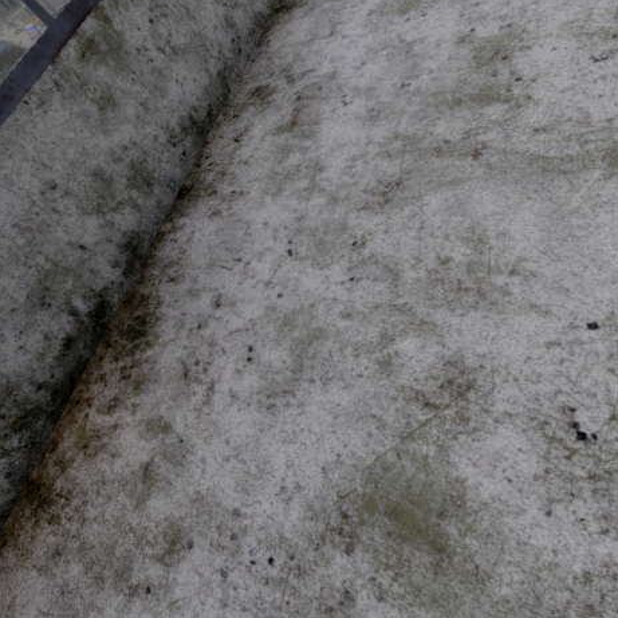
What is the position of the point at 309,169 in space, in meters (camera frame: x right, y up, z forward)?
(0.00, 0.64, 1.89)

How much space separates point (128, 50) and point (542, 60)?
1.83 meters

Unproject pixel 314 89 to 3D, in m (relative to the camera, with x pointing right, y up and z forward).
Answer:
(0.03, 1.16, 2.15)

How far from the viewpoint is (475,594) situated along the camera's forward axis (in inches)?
40.2

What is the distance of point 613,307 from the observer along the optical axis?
1.11 metres

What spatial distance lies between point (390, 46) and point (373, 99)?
0.38 m

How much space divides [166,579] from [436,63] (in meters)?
2.19

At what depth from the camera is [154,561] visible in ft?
4.70

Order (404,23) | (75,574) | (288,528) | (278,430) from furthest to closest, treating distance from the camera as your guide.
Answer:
(404,23)
(75,574)
(278,430)
(288,528)

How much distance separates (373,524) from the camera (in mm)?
1176

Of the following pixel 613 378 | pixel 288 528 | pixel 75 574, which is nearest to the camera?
pixel 613 378

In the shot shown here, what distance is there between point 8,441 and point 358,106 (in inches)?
80.2

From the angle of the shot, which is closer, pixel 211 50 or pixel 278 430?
pixel 278 430

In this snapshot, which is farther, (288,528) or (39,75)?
(39,75)

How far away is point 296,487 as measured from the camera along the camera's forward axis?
1.31 metres

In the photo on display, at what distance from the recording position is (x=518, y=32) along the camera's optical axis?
1661 mm

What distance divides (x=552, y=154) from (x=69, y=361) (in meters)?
2.08

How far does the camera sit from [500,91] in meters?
1.57

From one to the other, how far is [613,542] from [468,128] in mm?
1344

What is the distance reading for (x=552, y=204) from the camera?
1.30 meters

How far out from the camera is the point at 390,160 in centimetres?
169

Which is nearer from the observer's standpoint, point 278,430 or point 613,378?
point 613,378

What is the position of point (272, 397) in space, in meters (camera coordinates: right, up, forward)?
(-0.12, -0.29, 1.48)
